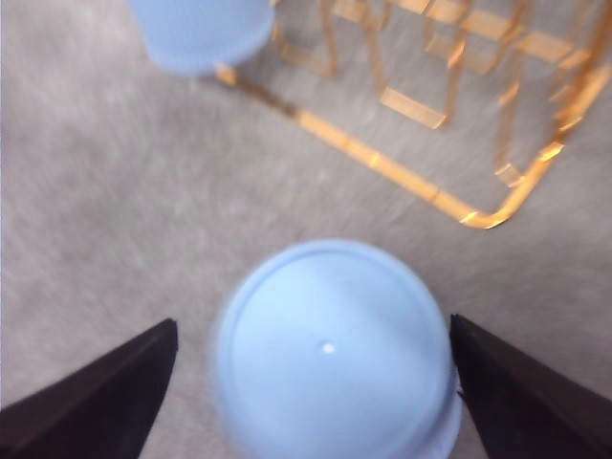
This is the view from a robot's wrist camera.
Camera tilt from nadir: 28 degrees
